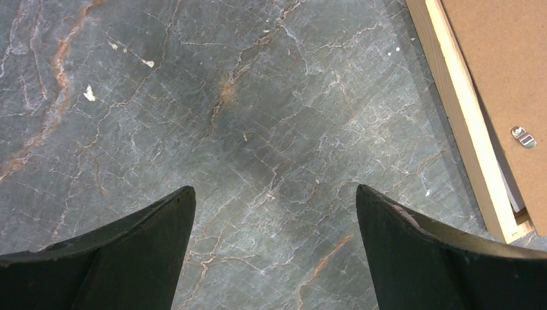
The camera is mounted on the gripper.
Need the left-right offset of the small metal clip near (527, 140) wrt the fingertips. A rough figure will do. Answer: Right: 0.20 metres
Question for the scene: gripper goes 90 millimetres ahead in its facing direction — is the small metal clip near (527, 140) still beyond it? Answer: Nope
